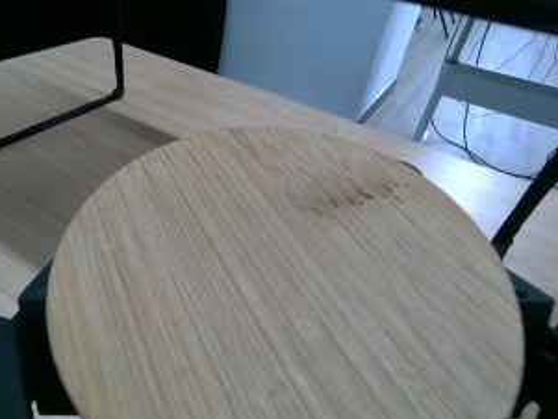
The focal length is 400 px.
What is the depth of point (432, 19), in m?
3.766
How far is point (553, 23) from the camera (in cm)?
12.4
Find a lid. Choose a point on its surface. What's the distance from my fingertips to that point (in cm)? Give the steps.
Where the fingertips would meet: at (257, 245), depth ≈ 11.2 cm
Lid: at (288, 279), depth ≈ 6.9 cm
Forward = object depth - fingertip depth = 6.9 - 11.2 = -4.3 cm
Right of the fingertips ≈ 0.2 cm
Down from the fingertips ≈ 0.3 cm
Distance = sqrt(forward^2 + right^2 + down^2) = sqrt((-4.3)^2 + 0.2^2 + 0.3^2) = 4.3 cm
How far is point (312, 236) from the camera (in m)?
0.076
